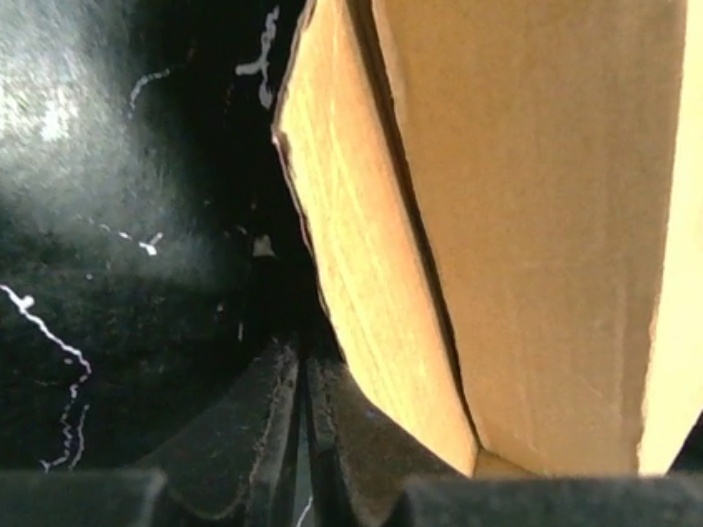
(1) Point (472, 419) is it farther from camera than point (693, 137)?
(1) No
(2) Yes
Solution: 2
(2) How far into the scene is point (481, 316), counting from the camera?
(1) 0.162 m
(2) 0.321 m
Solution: 1
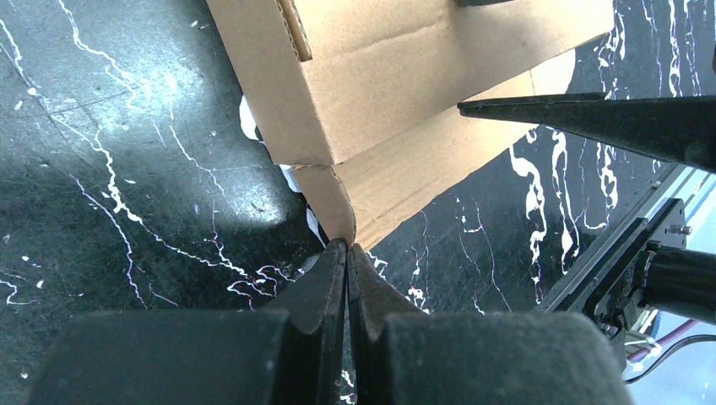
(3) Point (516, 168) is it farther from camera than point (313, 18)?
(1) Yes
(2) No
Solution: 1
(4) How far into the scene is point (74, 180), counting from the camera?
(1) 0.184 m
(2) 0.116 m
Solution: 2
